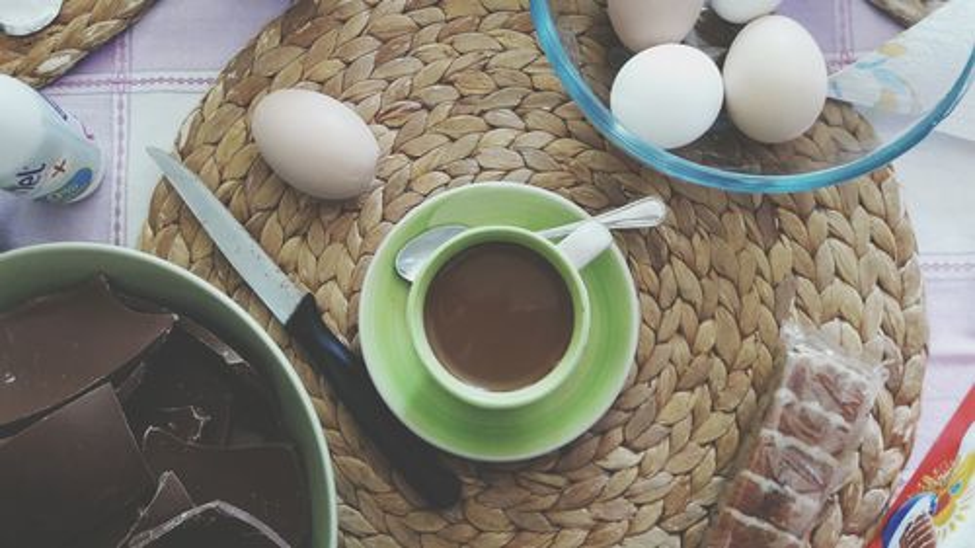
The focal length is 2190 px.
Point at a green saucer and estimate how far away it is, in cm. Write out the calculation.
Location: (453, 410)
Endpoints: (373, 260), (611, 404)
Apparent span = √((611 - 373)² + (404 - 260)²) = 278 px
Real span ≈ 12.4 cm
Depth = focal length · real span / apparent span = 2190 · 12.4 / 278 = 97.7 cm
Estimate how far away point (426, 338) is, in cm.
96.5
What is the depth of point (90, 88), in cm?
102.5
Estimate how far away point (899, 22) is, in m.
1.015
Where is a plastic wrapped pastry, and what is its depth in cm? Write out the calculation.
Location: (798, 445)
Endpoints: (749, 545), (843, 352)
Apparent span = √((843 - 749)² + (545 - 352)²) = 215 px
Real span ≈ 9.4 cm
Depth = focal length · real span / apparent span = 2190 · 9.4 / 215 = 95.7 cm
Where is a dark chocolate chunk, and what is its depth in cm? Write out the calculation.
Location: (238, 478)
Endpoints: (143, 441), (307, 506)
Apparent span = √((307 - 143)² + (506 - 441)²) = 176 px
Real span ≈ 7.2 cm
Depth = focal length · real span / apparent span = 2190 · 7.2 / 176 = 89.6 cm
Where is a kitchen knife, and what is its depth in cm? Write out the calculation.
Location: (316, 340)
Endpoints: (156, 149), (453, 504)
Apparent span = √((453 - 156)² + (504 - 149)²) = 463 px
Real span ≈ 20.6 cm
Depth = focal length · real span / apparent span = 2190 · 20.6 / 463 = 97.4 cm
